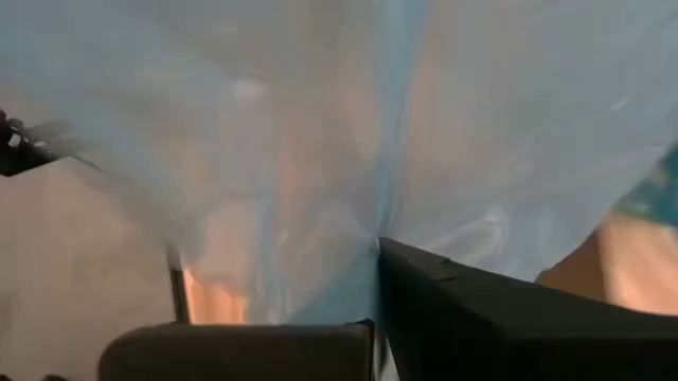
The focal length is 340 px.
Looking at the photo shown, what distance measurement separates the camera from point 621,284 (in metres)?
0.416

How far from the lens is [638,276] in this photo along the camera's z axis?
1.370 ft

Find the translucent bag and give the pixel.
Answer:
(350,138)
